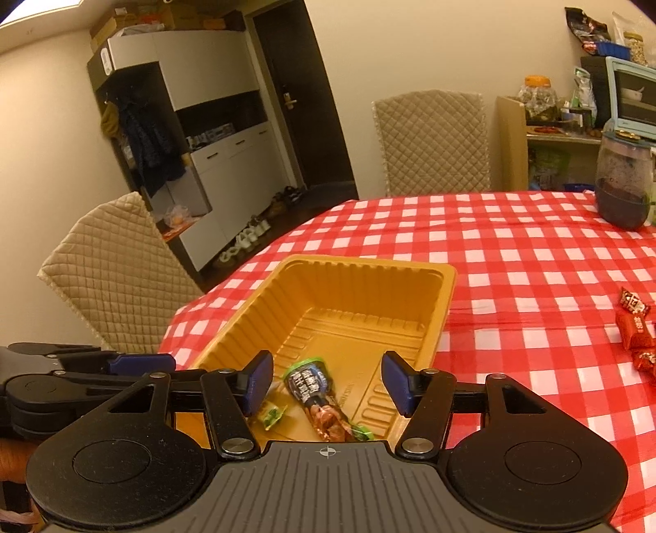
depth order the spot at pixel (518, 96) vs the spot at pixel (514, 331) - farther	the spot at pixel (518, 96)
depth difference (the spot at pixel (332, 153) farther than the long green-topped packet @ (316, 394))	275 cm
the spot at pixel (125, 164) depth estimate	176 cm
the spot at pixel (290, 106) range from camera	284 cm
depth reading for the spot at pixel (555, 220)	41 cm
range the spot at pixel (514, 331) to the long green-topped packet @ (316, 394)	22 cm
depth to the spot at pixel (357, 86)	118 cm
